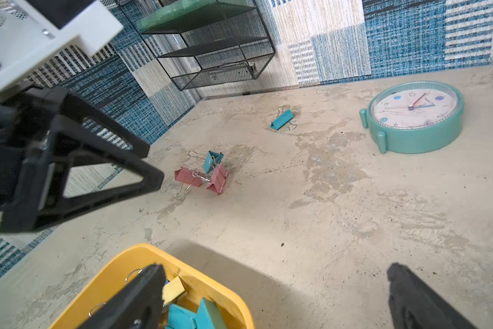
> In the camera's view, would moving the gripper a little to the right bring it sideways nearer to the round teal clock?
yes
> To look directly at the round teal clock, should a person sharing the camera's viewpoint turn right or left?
right
